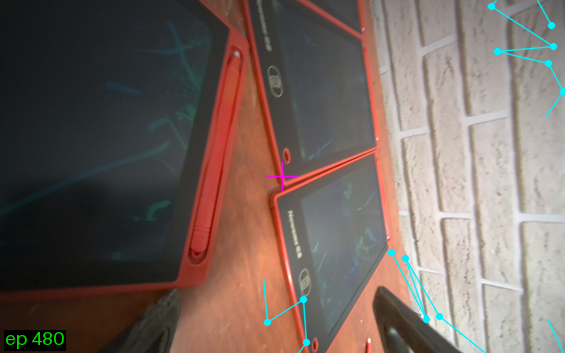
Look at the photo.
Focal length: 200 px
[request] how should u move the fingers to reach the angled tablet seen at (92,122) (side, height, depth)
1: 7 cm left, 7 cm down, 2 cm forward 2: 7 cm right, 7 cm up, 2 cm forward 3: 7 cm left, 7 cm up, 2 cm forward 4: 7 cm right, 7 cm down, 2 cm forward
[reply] 3
